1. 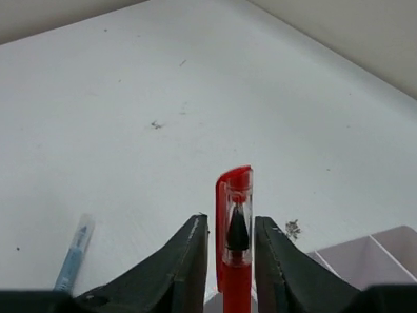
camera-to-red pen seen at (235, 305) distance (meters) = 0.136
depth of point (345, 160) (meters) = 0.433
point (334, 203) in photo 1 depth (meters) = 0.392
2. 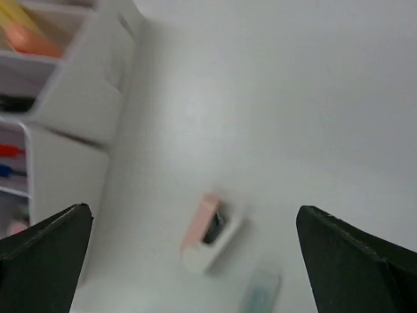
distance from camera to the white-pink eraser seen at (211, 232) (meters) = 0.304
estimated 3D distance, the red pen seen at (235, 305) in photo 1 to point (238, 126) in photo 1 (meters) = 0.350
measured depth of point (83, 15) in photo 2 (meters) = 0.275
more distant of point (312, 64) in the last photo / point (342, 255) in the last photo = point (312, 64) in the last photo
